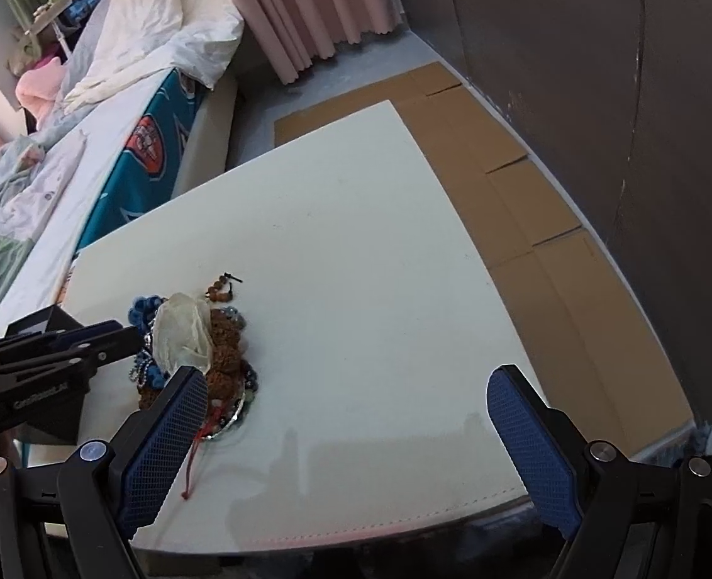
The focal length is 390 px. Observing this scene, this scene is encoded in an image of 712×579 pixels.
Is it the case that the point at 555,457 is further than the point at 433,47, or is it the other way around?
the point at 433,47

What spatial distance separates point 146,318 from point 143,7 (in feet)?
5.25

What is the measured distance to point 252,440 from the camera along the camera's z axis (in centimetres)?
21.3

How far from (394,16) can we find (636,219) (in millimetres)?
1439

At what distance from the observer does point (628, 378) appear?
0.53m

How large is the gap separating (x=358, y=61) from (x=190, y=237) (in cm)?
146.4

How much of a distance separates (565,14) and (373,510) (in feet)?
2.35

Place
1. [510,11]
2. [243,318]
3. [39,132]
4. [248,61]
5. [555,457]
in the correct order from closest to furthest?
[555,457] → [243,318] → [510,11] → [39,132] → [248,61]

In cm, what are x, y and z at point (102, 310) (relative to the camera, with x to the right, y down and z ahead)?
(-26.0, 2.6, 33.7)

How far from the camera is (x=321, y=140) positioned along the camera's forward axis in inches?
14.24

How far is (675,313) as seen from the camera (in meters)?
0.47

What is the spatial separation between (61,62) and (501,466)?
7.498ft

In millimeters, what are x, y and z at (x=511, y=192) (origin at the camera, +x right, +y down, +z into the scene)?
(359, -217, 820)

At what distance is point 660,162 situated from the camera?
0.40 m

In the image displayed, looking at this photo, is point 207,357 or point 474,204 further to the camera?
point 474,204

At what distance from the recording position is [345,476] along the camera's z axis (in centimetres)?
18.4

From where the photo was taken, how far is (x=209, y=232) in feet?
1.13

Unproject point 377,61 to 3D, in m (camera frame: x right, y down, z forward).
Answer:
(0.094, -0.946, 1.414)

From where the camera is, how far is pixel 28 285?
44.2cm

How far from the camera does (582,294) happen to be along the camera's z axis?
2.091 ft

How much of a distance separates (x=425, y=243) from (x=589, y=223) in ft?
2.12

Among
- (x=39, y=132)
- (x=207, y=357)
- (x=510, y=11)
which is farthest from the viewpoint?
(x=39, y=132)

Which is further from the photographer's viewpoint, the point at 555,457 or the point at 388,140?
the point at 388,140
